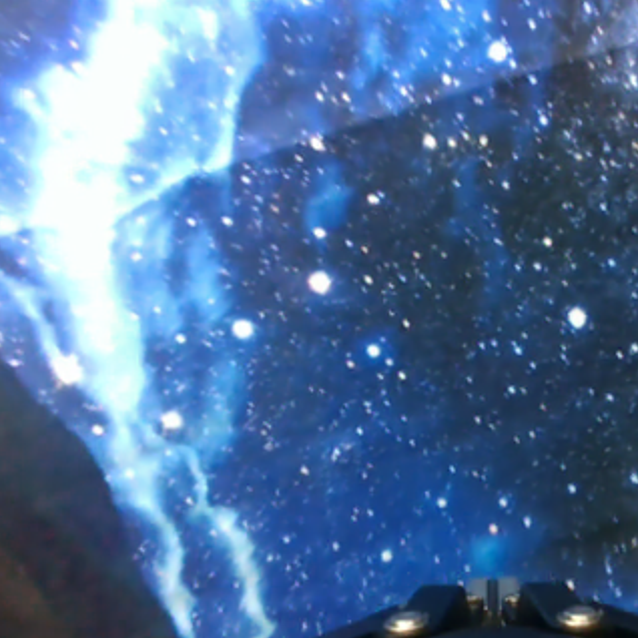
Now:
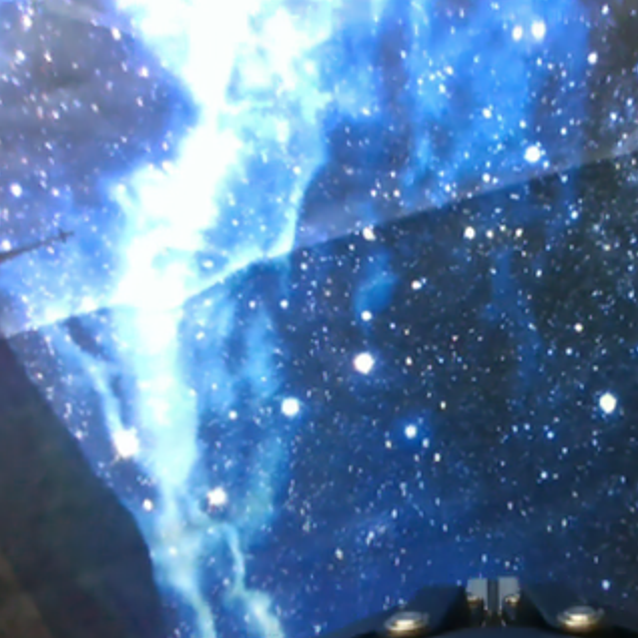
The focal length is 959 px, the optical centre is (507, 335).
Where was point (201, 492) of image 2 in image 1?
[154, 416]
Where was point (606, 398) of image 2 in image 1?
[576, 312]
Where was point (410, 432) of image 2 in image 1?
[372, 351]
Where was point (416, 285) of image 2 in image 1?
[372, 200]
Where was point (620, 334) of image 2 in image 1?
[591, 247]
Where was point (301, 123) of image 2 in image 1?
[232, 16]
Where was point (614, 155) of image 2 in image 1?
[589, 53]
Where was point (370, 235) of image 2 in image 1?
[318, 145]
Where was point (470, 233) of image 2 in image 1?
[430, 142]
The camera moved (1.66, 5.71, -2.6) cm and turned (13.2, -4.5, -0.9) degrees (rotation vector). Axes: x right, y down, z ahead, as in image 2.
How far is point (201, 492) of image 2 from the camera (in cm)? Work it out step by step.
Same point in image 1: (154, 416)
Lens distortion: small
Without the rotation = (154, 416) rotated by (-13.2, 4.5, 0.9) degrees = (220, 637)
Parallax in y = 637 - 492 = 145 px
Pixels from centre = 637 - 335 = 302 px
Depth = (focal length · move down - pixels from centre · move ahead) / parallax = (959 · 5.71 - 302 · (-2.6)) / 145 = (5475.89 - (-785.2)) / 145 = 6261.09 / 145 = 43.2 cm
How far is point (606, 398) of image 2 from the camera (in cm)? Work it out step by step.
Same point in image 1: (576, 312)
Lens distortion: small
Without the rotation = (576, 312) rotated by (-13.2, 4.5, 0.9) degrees = (654, 538)
Parallax in y = 538 - 398 = 140 px
Pixels from centre = 538 - 335 = 203 px
Depth = (focal length · move down - pixels from centre · move ahead) / parallax = (959 · 5.71 - 203 · (-2.6)) / 140 = (5475.89 - (-527.8)) / 140 = 6003.69 / 140 = 42.9 cm
